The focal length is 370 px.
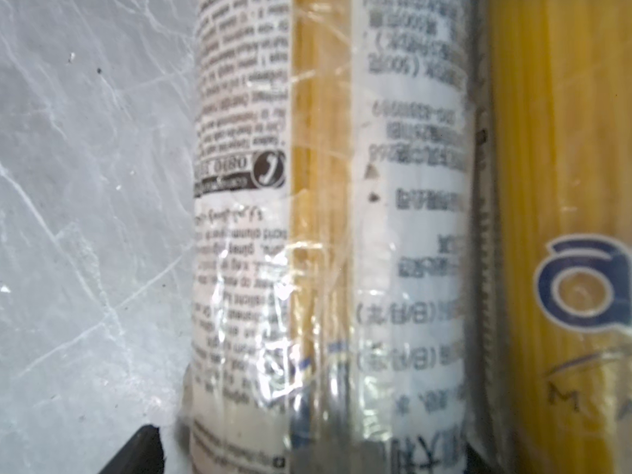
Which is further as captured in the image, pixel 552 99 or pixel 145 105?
pixel 145 105

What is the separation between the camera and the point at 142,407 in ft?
0.347

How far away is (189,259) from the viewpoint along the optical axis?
10.5 centimetres

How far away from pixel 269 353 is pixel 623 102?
7.9 centimetres

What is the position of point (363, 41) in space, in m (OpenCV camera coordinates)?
(0.008, -0.032, 0.064)

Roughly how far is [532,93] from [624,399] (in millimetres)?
58

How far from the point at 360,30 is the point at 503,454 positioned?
0.093m

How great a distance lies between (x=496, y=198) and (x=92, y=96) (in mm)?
116

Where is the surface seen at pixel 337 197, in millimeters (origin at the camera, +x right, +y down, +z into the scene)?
(3, -6, 61)

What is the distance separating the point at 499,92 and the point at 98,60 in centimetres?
11.3

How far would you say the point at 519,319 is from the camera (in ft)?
0.264

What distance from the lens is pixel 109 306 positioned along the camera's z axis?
10.7 cm

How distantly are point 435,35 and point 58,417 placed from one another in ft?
0.449

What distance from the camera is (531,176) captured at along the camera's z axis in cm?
8.0

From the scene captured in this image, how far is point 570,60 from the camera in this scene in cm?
7.5

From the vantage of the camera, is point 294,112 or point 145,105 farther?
point 145,105

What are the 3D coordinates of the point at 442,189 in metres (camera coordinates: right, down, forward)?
(0.022, -0.008, 0.065)

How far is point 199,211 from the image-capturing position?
7.2 centimetres

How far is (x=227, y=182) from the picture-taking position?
6.6 centimetres

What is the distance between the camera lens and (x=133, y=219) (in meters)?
0.107
